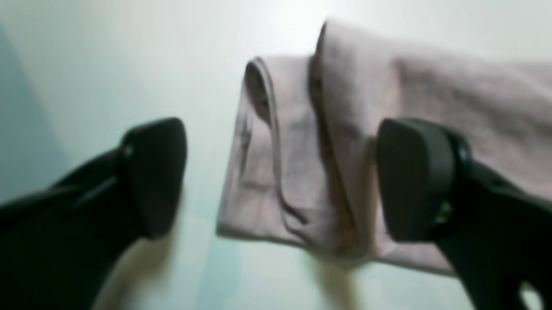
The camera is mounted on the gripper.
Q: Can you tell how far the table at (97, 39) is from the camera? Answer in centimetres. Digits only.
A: 15.1
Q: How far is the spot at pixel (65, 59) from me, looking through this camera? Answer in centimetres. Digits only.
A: 15.1
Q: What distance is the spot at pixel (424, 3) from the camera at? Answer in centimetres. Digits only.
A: 15.9
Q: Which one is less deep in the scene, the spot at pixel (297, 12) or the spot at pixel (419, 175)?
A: spot at pixel (419, 175)
